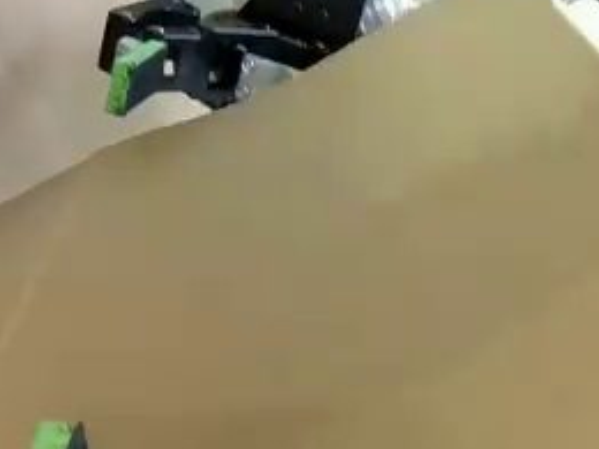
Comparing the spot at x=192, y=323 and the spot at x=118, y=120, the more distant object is the spot at x=118, y=120.
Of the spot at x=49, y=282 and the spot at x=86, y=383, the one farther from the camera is the spot at x=49, y=282.
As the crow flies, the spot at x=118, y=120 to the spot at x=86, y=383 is 416 mm.
